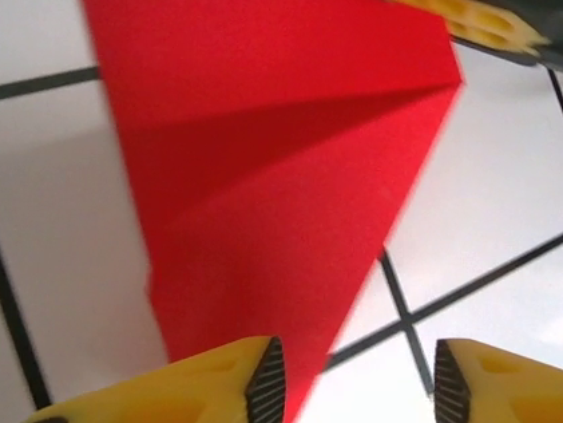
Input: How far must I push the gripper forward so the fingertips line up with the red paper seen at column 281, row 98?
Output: 7.6 centimetres.
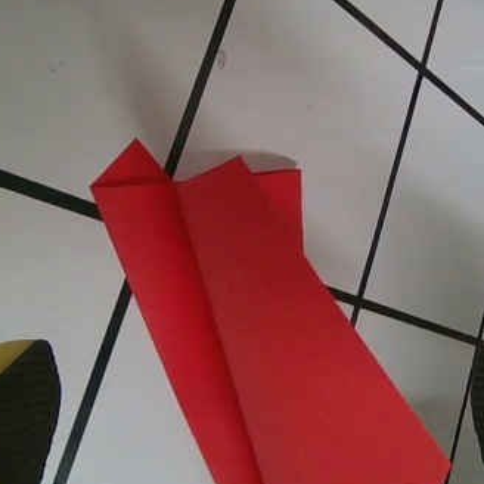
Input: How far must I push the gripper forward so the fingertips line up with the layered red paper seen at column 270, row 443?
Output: 4.0 centimetres.
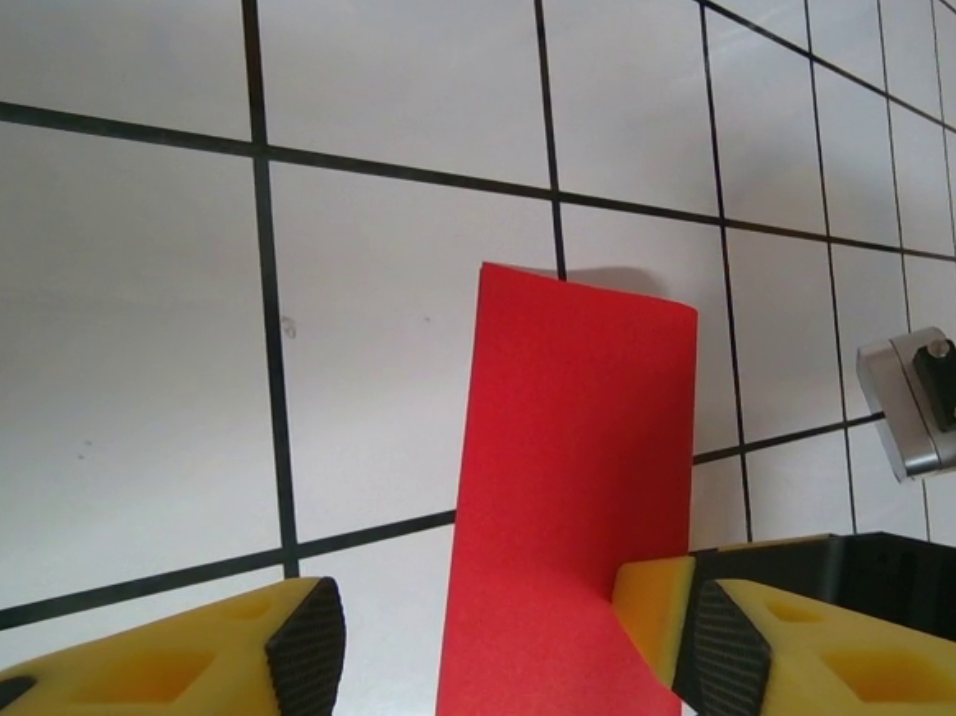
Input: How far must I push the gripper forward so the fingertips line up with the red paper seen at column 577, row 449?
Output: 11.4 centimetres.
